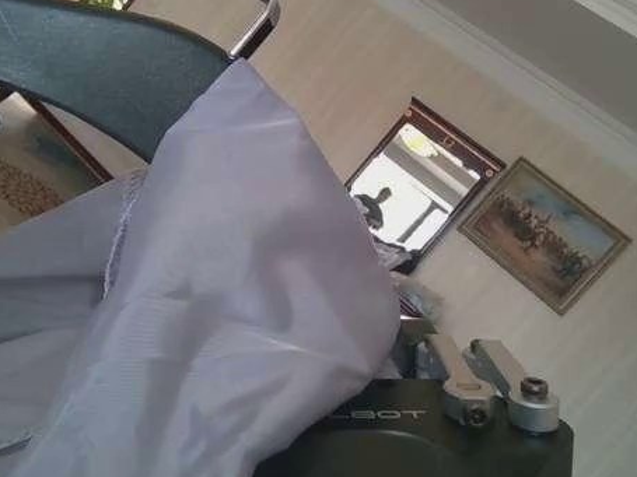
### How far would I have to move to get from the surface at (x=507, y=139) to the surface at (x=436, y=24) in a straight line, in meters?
0.94

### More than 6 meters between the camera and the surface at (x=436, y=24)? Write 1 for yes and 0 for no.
0

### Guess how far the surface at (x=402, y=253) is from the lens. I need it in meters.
3.25

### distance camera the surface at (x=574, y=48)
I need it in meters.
2.92

